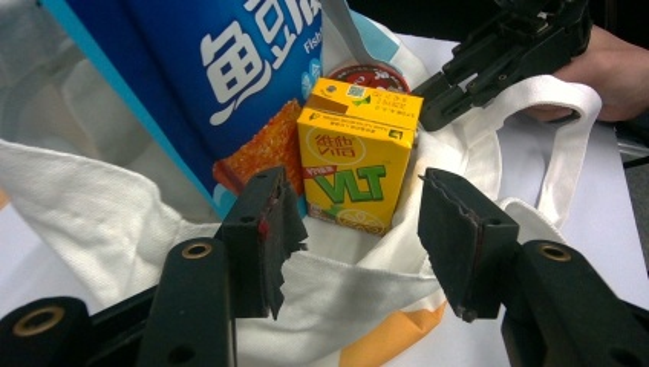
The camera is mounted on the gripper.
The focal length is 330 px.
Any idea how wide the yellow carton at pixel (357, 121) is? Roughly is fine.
Roughly 6 cm.
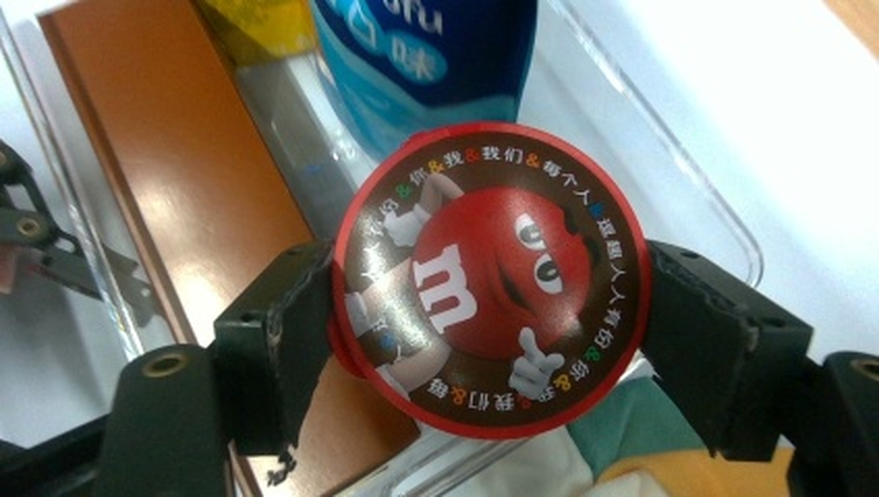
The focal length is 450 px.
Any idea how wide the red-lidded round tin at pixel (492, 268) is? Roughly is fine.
Roughly 6 cm.
